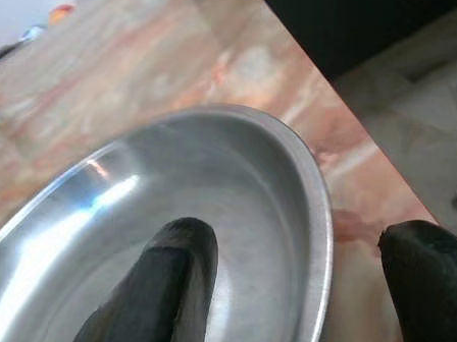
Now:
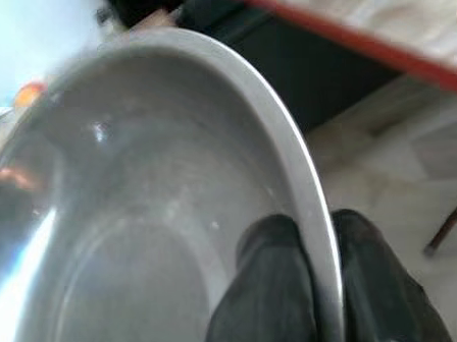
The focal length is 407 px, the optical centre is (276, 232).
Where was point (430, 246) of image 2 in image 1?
out of view
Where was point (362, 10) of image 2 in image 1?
out of view
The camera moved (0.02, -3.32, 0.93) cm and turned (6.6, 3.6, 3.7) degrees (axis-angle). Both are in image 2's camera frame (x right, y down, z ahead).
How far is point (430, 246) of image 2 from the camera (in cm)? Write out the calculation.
Same point in image 1: out of view, so can't triangulate
Estimated depth ≈ 100.1 cm
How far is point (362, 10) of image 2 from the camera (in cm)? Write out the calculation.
Same point in image 1: out of view, so can't triangulate
Estimated depth ≈ 28.3 cm
